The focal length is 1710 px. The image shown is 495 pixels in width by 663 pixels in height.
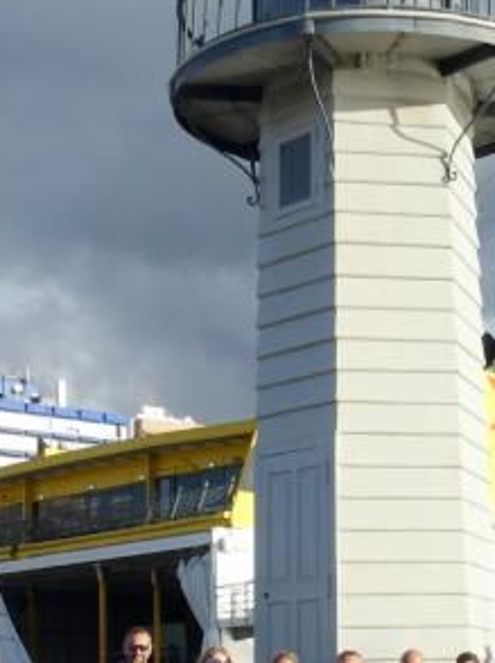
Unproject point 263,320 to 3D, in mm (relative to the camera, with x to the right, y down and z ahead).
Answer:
(122, -85, 13062)

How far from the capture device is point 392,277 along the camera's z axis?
1254 cm

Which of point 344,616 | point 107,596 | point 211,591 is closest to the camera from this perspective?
point 344,616

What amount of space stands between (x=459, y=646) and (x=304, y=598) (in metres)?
1.17

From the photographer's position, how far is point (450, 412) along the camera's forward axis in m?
12.4

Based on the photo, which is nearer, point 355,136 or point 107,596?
point 355,136

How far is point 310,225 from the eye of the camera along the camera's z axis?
12803 mm

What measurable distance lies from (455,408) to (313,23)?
9.74 ft

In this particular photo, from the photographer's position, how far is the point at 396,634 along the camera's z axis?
1194 cm

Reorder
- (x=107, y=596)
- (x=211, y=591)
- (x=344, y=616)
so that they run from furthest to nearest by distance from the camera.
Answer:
(x=107, y=596), (x=211, y=591), (x=344, y=616)

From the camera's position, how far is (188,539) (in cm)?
2751

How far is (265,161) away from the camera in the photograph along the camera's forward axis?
43.9 ft

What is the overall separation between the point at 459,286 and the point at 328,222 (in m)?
1.09

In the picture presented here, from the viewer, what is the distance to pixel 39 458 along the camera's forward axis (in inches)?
1306

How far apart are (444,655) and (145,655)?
216 centimetres

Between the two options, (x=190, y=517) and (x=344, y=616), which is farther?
(x=190, y=517)

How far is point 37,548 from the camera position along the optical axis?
31517 millimetres

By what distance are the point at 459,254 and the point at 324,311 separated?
1166mm

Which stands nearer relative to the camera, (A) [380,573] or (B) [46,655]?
(A) [380,573]

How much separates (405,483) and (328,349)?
44.2 inches

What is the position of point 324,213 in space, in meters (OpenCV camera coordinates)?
(0.57, -0.87, 12.69)

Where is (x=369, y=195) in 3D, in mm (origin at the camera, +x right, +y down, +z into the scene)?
(903, -1002, 12665)

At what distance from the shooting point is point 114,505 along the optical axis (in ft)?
101
